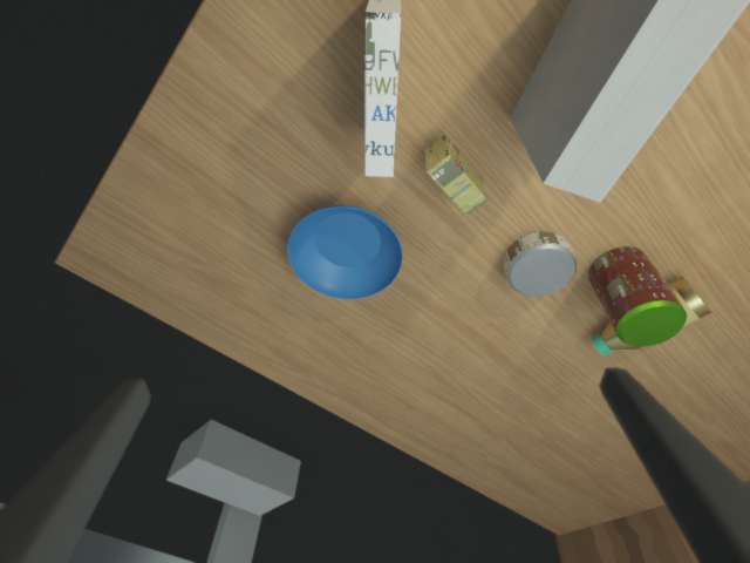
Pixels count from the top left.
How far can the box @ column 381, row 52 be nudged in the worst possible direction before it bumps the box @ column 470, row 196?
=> About 39 millimeters
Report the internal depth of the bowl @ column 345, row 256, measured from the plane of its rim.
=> About 33 millimeters
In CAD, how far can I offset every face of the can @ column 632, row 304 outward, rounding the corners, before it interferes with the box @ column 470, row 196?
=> About 198 millimeters
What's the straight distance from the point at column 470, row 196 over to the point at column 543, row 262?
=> About 145 millimeters
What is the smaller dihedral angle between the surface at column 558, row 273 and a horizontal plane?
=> About 0°
